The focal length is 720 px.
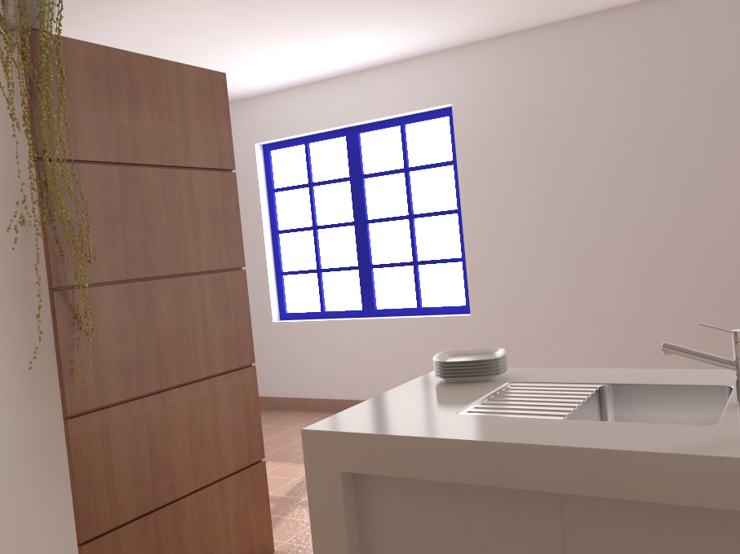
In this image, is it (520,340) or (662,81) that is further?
(520,340)

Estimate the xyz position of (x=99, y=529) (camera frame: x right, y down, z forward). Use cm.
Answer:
(-86, 81, 230)

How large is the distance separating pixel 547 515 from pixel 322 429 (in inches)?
22.2

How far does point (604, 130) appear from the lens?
436 cm

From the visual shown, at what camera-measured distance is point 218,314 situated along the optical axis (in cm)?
282

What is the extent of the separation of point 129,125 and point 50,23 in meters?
0.41

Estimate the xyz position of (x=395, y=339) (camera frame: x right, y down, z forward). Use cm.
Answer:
(18, 45, 523)

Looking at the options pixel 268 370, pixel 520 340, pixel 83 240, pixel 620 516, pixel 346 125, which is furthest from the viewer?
pixel 268 370

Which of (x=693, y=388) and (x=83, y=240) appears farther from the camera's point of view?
(x=83, y=240)

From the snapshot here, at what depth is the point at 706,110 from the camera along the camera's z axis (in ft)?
13.4

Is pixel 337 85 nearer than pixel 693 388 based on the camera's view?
No

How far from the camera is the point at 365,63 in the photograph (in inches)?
196

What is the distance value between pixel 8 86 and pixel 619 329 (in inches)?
140

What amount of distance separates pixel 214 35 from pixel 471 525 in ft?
10.7

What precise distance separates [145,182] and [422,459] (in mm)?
1485

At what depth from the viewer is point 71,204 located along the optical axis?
89.8 inches

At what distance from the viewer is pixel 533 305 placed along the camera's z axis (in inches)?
184

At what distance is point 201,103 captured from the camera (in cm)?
281

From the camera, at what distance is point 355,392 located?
17.9 ft

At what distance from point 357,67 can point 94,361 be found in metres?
3.35

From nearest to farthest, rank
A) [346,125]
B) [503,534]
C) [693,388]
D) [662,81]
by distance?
1. [503,534]
2. [693,388]
3. [662,81]
4. [346,125]

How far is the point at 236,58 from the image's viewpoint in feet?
14.9

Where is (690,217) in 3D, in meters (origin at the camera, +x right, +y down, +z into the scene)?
(1.83, -0.34, 4.16)
